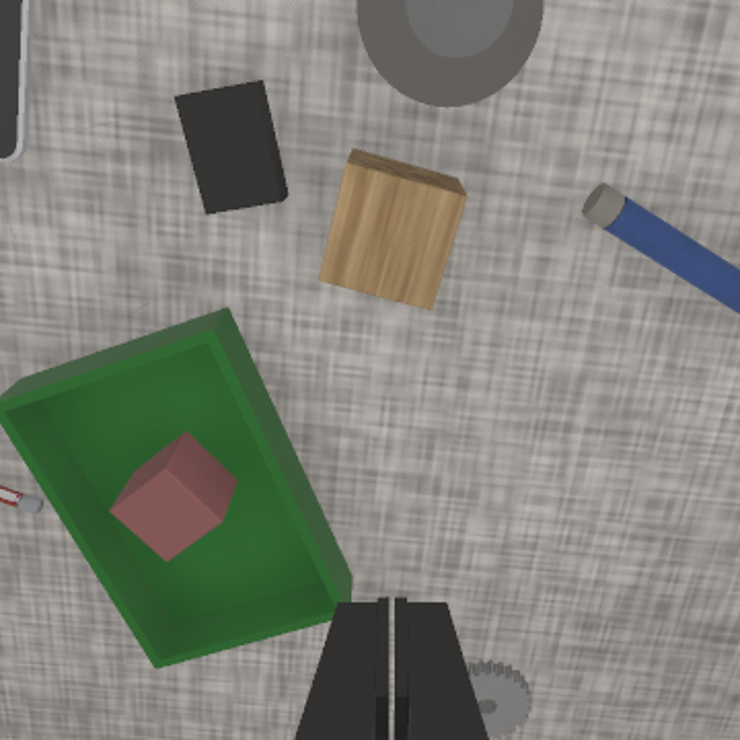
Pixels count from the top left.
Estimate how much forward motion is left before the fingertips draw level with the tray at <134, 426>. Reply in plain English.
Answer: Close to 268 millimeters.
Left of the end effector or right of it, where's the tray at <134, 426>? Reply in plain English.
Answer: My answer: left.
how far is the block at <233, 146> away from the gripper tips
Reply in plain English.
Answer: Approximately 269 millimeters.
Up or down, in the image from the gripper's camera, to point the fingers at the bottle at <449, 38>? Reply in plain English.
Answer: It's up.
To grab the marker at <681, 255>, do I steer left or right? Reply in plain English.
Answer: right
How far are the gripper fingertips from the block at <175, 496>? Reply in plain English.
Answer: roughly 287 millimeters
